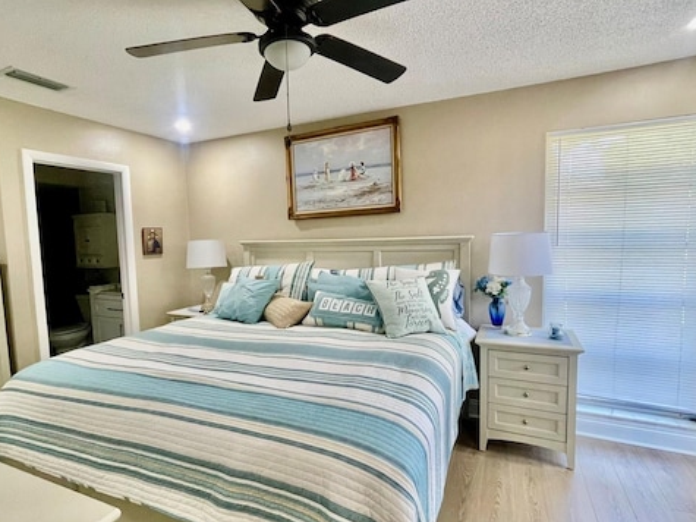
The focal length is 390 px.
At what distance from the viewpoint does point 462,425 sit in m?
2.94

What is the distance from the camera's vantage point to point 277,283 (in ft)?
9.79

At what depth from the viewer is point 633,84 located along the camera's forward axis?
8.58 ft

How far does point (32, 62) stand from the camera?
6.99 feet

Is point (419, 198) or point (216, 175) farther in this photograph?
point (216, 175)

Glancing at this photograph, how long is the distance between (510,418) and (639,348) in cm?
101

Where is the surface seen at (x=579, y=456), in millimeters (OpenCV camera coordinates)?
(1414, 1210, 2511)

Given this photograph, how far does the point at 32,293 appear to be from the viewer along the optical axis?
277 centimetres

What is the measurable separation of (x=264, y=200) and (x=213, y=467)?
2.81 meters

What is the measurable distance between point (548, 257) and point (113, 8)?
262 centimetres

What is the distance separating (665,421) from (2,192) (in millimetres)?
4666

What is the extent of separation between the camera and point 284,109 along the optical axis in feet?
10.2

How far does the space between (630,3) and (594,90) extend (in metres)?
0.89

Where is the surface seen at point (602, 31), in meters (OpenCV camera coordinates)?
(1.29, -1.17, 2.12)

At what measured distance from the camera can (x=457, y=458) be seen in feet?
8.14

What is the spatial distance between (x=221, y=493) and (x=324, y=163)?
273cm

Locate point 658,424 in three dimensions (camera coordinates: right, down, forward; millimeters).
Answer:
(1956, 1040, 2620)

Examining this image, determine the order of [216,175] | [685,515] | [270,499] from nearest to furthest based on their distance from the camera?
[270,499] → [685,515] → [216,175]

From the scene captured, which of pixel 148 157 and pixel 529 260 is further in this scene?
pixel 148 157

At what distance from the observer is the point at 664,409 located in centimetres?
267

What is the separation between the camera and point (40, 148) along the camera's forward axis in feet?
9.17

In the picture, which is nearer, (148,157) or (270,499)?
(270,499)

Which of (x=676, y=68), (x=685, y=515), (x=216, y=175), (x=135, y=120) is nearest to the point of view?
(x=685, y=515)
